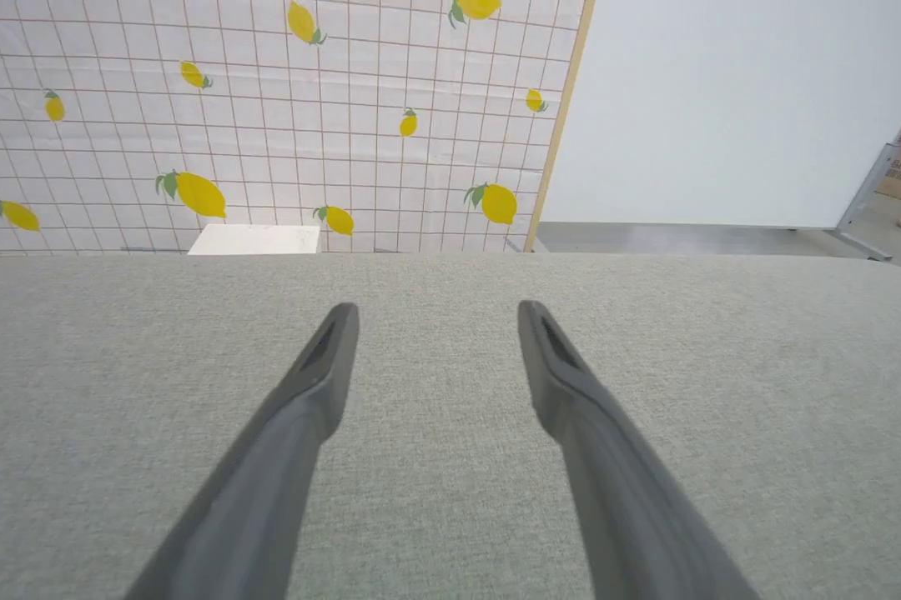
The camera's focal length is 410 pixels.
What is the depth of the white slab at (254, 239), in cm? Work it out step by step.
Physical span ≈ 22.4 cm
Opposite edges: (197, 239), (318, 239)
Apparent span = 318 - 197 = 121 px
Depth = focal length * physical span / apparent span = 410 * 22.4 / 121 = 75.9 cm
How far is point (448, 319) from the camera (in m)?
0.268
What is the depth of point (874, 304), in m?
0.346
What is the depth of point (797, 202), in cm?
119.4
